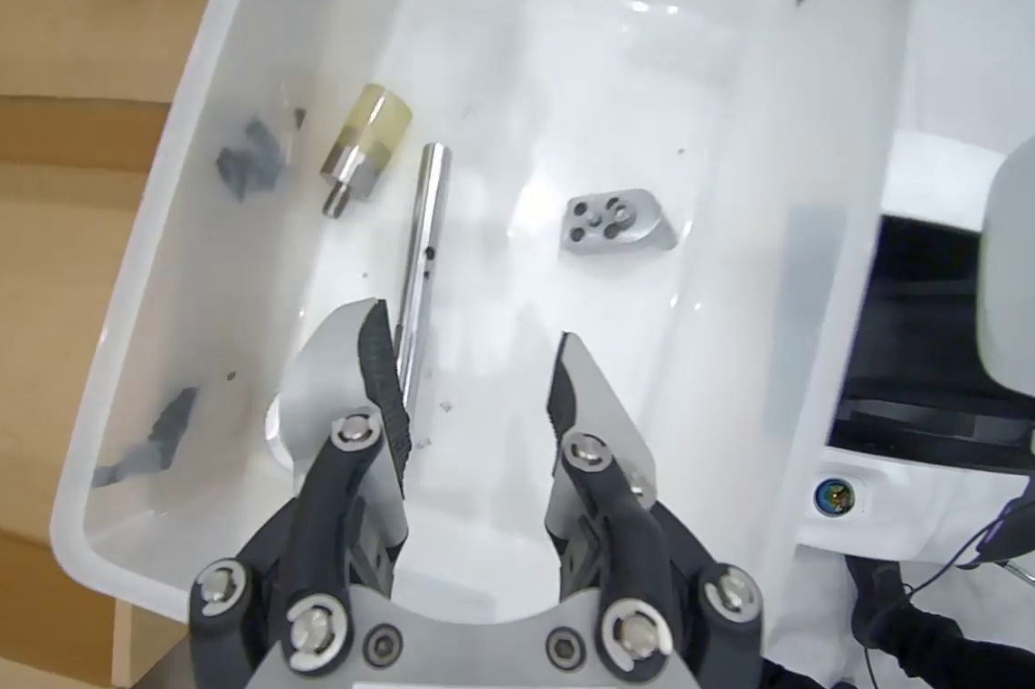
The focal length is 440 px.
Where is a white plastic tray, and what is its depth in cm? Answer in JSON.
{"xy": [573, 59], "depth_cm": 20.5}
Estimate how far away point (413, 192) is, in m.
0.203
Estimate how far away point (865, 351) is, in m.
0.521
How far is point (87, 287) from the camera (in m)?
0.214
